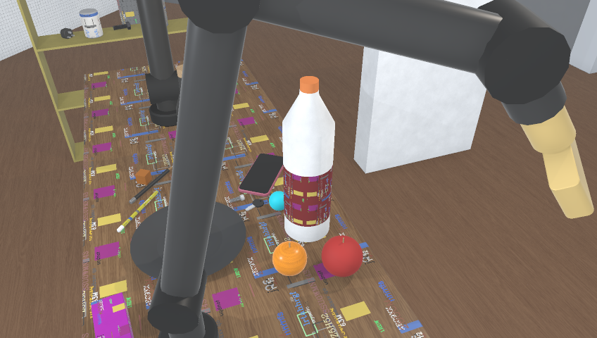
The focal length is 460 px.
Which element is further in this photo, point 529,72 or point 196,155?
point 196,155

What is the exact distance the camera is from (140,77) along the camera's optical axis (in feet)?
4.719

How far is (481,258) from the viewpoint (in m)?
1.736

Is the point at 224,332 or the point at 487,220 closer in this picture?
the point at 224,332

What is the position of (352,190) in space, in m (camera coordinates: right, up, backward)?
(0.242, -0.097, -2.063)

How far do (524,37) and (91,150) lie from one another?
101.8 cm

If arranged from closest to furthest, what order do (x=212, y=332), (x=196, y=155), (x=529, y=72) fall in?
1. (x=529, y=72)
2. (x=196, y=155)
3. (x=212, y=332)

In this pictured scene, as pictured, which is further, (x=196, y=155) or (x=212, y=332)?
(x=212, y=332)

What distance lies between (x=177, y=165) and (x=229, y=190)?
0.522 meters

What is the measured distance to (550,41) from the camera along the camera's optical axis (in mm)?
349

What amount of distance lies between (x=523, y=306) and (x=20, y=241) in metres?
1.883

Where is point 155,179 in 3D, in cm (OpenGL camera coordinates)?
(-31.2, -2.2, -100.5)

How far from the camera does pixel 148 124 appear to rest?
3.964ft

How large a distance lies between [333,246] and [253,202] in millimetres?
244

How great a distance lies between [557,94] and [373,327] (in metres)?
0.458

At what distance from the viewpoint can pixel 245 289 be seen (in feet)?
2.541

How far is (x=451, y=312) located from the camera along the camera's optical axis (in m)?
1.543

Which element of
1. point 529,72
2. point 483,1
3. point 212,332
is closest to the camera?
point 529,72

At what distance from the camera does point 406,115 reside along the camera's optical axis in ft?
6.708

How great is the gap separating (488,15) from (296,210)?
1.702 ft

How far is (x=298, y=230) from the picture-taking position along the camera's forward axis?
851 millimetres

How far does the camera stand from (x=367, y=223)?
189.0cm

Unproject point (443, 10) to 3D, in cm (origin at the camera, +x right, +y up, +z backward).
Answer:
(11.4, 12.5, -36.3)
